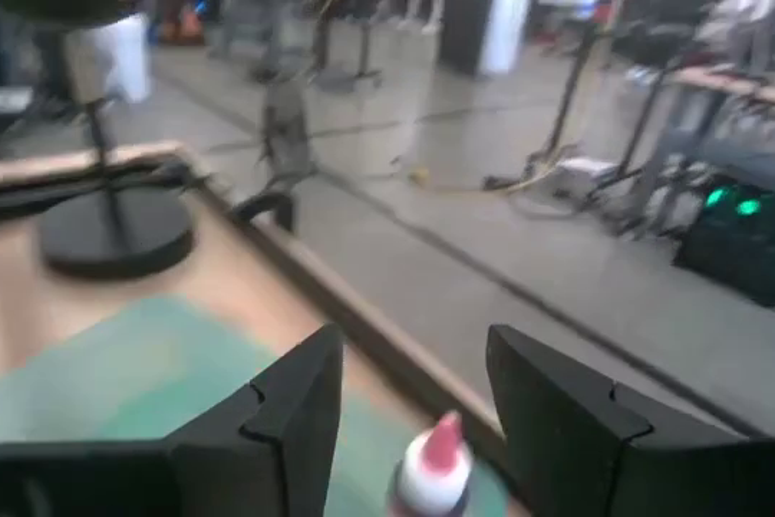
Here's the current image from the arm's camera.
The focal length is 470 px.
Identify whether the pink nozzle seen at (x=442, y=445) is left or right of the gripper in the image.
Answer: Right
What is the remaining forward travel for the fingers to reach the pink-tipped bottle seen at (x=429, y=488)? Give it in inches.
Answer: Roughly 1.8 inches
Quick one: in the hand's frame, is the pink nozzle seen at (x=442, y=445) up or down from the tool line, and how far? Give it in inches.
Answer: Down by 3.1 inches
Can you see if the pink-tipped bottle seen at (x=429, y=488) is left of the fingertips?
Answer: No
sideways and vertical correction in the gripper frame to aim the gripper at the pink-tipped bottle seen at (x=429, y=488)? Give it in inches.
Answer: Right by 0.5 inches, down by 3.7 inches
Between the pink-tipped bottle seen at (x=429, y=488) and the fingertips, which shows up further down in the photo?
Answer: The pink-tipped bottle seen at (x=429, y=488)
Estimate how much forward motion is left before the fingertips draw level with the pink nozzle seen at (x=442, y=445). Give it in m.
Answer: Roughly 0.052 metres
